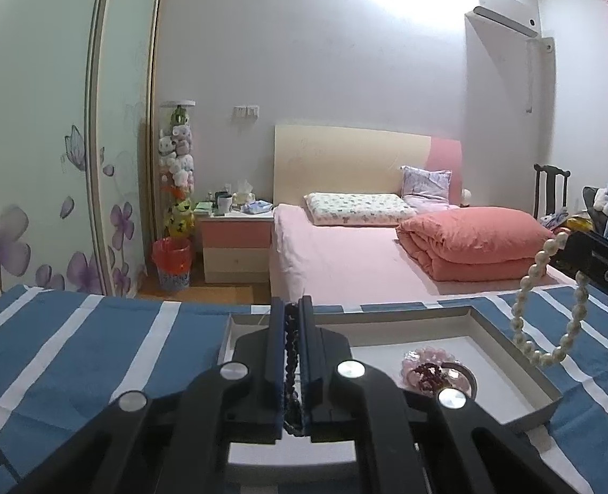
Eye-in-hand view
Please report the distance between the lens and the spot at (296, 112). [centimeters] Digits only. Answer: 211.7
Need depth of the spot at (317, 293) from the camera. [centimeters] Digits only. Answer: 114.9
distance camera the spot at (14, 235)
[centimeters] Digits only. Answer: 73.4
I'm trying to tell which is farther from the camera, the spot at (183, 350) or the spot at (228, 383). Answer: spot at (183, 350)
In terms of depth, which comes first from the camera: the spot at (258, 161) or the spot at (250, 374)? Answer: spot at (250, 374)
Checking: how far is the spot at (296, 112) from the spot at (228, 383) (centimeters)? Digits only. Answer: 225.7
